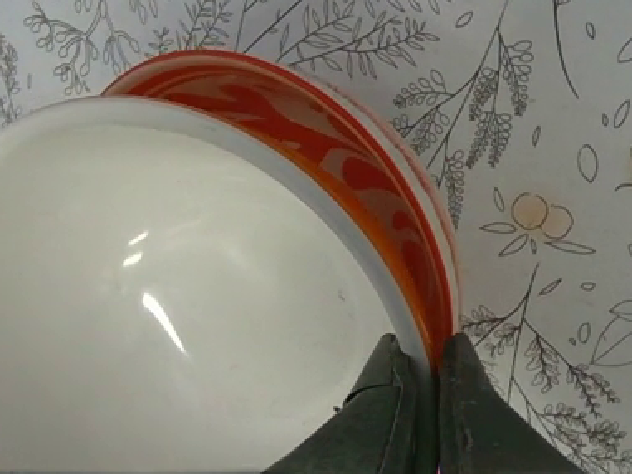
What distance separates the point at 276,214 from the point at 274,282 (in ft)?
0.058

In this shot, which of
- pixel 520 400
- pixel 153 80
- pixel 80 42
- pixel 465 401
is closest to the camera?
pixel 465 401

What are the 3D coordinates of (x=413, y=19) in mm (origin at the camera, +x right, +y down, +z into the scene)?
(27, -60, 196)

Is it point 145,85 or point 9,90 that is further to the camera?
point 9,90

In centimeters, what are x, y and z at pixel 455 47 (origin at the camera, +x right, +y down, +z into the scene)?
(3.8, -5.1, 19.2)

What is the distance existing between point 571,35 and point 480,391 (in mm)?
108

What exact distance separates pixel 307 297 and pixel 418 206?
0.036 meters

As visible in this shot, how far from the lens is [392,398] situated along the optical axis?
0.104 meters

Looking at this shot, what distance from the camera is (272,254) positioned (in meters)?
0.169

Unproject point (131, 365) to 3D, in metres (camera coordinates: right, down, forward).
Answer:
(-0.044, 0.031, 0.183)

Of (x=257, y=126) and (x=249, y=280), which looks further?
(x=249, y=280)

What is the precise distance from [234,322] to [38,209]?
0.162ft

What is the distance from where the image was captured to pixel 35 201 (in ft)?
0.524

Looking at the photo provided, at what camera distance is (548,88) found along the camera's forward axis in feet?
0.591

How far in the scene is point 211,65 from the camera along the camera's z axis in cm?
16.2

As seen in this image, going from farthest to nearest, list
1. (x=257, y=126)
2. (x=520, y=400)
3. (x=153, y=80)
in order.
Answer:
(x=520, y=400)
(x=153, y=80)
(x=257, y=126)

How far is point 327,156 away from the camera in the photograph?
0.147 metres

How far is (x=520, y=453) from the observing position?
0.081 m

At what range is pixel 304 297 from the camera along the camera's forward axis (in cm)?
17.0

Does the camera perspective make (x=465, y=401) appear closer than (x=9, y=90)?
Yes

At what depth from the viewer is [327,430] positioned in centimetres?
9.3

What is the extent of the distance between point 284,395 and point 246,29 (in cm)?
11.5

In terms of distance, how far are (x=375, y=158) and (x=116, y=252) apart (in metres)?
0.066
